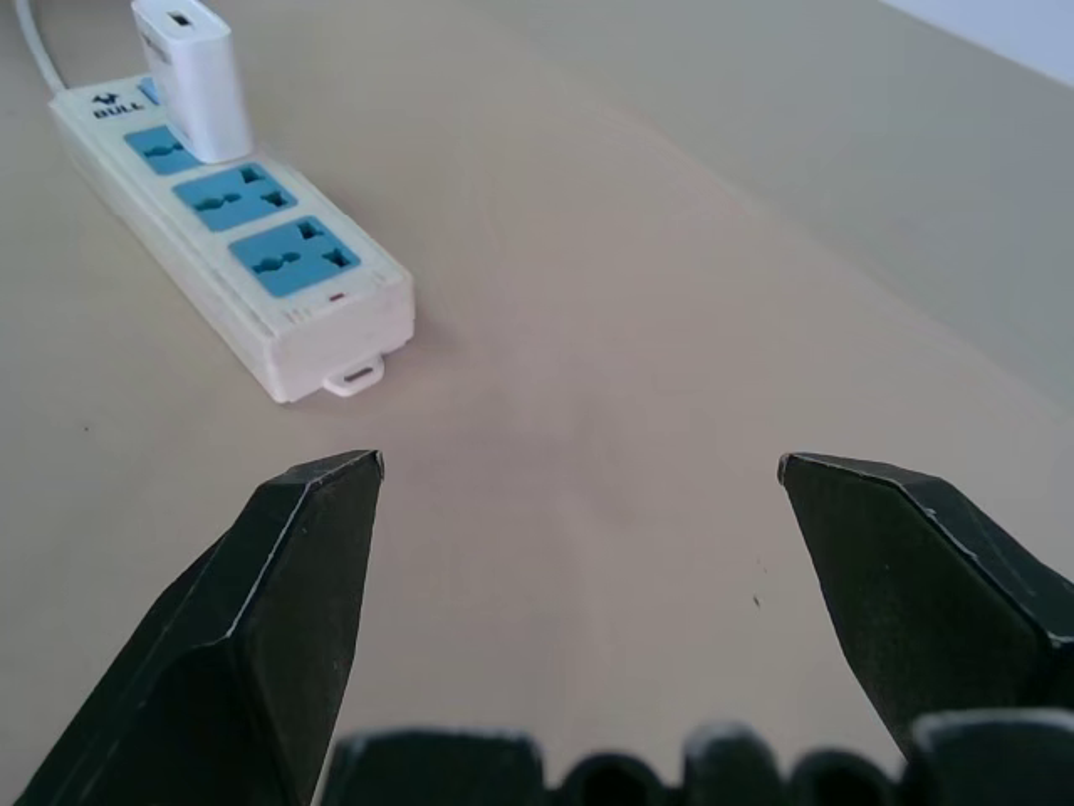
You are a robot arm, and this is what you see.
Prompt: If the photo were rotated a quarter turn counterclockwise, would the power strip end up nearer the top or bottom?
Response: Bottom

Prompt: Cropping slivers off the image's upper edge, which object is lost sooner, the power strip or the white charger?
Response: The white charger

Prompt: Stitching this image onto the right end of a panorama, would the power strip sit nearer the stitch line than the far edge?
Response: Yes

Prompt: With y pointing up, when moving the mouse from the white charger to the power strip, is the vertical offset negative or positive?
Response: Negative

